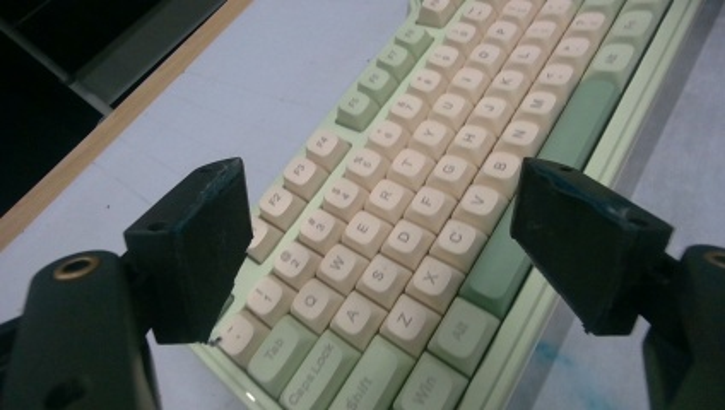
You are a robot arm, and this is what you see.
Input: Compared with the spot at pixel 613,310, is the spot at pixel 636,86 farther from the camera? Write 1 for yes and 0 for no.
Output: 1
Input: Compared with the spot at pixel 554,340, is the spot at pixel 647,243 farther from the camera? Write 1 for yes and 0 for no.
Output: 0
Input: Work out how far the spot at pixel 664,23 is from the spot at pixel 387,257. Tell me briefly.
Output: 17.5cm or so.
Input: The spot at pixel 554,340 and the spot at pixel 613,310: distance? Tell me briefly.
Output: Approximately 8.0cm.
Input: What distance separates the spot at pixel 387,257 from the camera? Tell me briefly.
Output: 15.6cm or so.
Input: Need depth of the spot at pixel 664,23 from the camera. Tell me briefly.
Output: Its depth is about 17.8cm.
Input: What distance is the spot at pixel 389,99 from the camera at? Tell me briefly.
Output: 20.3cm.
